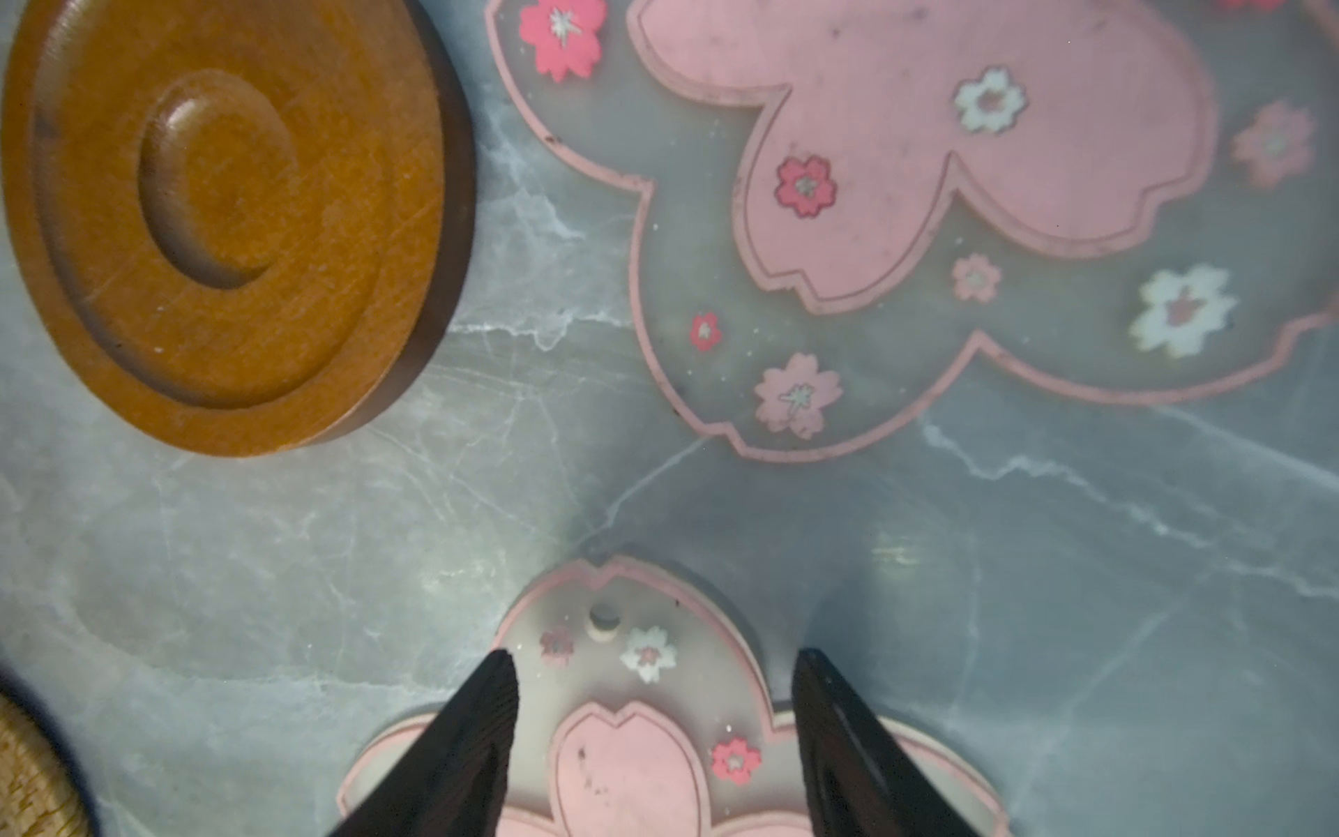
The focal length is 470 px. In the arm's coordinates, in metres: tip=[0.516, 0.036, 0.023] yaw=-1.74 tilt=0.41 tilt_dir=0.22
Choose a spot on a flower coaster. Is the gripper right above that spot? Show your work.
Flower coaster: at (653, 736)
Where the gripper would land: (664, 651)
Gap right in the image ~ -0.003 m
Gap up in the image ~ -0.020 m
Image right, in the arm's axes = (cos(yaw), sin(yaw)) = (cos(-1.74), sin(-1.74)) = (-0.168, -0.986)
Image up, in the arm's axes = (-sin(yaw), cos(yaw)) = (0.986, -0.168)
Move = gap right * image right + gap up * image up = -0.003 * (-0.168, -0.986) + (-0.020) * (0.986, -0.168) = (-0.019, 0.006) m
Goal = tip + move = (0.516, 0.036) + (-0.019, 0.006) = (0.497, 0.042) m
Distance to move = sqrt((-0.019)**2 + 0.006**2) = 0.01992 m
Lined up (within 0.02 m)? 0.01992 < 0.02, so yes
